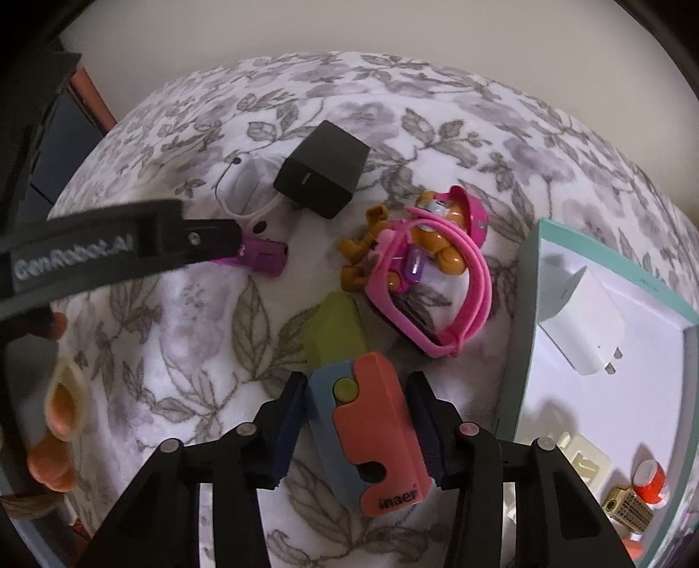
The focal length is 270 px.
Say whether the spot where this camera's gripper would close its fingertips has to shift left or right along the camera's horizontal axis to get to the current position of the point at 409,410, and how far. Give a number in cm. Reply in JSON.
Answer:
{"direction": "right", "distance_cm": 2.1}

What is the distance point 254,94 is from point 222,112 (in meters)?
0.04

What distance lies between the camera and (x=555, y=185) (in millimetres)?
152

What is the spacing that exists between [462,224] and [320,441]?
0.375ft

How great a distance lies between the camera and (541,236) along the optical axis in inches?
4.71

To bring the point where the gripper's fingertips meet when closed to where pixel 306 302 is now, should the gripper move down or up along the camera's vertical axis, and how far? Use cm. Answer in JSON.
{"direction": "up", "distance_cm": 3.9}

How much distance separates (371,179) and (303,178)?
0.175 ft

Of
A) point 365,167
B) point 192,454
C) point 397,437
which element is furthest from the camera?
point 365,167

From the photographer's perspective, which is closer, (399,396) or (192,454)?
(192,454)

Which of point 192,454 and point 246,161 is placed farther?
point 246,161

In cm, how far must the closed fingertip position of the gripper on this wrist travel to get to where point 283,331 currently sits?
4.6

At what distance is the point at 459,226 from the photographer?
115 mm

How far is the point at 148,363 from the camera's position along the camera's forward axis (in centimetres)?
13.9

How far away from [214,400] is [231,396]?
0.01 meters

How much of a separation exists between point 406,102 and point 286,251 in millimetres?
187

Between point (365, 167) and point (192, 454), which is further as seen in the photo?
point (365, 167)

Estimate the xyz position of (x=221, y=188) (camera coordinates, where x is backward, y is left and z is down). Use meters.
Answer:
(-0.140, 0.082, -0.073)

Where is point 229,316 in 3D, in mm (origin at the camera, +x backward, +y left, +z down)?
(-143, 72, 5)

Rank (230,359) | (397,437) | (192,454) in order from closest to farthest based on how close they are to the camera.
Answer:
(192,454) < (397,437) < (230,359)

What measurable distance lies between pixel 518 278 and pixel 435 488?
120 mm

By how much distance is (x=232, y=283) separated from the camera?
150 millimetres

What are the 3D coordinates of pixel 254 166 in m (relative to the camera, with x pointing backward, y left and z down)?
(-0.158, 0.069, -0.097)

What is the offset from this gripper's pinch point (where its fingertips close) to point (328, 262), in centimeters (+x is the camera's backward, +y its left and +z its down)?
(-1.8, 1.5, -6.2)

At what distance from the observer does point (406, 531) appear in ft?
0.32

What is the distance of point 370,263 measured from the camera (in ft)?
0.34

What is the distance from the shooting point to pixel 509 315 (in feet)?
0.42

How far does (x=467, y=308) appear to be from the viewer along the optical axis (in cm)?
11.5
